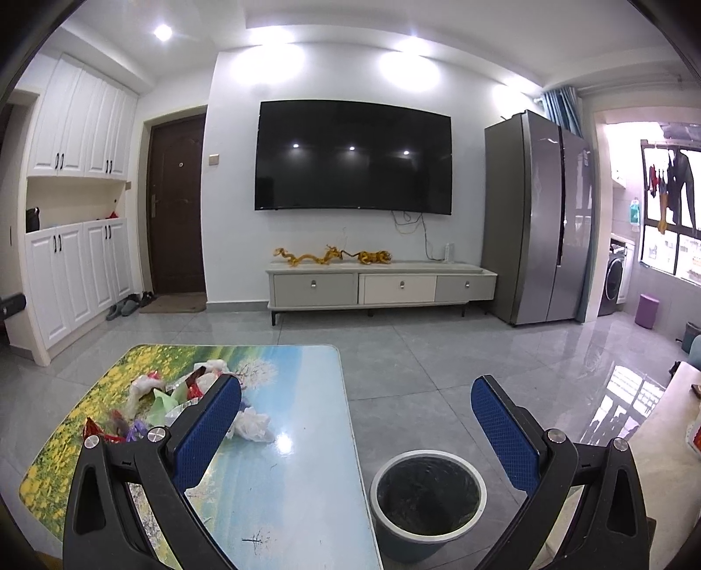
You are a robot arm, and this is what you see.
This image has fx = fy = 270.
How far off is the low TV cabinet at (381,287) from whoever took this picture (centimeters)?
That's 194.6 cm.

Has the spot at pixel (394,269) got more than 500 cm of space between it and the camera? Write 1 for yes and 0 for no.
0

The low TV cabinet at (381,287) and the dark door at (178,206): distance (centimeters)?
It's about 227.3 cm.

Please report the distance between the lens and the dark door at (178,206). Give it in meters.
Approximately 2.283 m.

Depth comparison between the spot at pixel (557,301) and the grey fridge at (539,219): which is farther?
The spot at pixel (557,301) is the more distant one.

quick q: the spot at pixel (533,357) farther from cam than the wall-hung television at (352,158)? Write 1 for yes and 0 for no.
0

